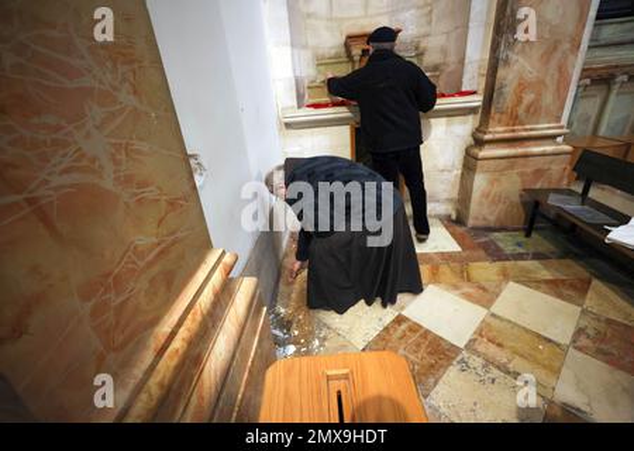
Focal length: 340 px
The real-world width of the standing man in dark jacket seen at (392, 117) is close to 0.57 metres.
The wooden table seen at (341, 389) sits 1.01 metres from the camera.
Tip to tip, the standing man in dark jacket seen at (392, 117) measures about 1.58 metres.
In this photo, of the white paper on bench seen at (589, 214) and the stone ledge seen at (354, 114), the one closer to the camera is the white paper on bench.
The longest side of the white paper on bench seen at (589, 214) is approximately 0.38 metres.
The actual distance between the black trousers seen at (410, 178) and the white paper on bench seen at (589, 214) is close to 1.21 metres.
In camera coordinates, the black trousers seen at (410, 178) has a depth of 2.76 metres.
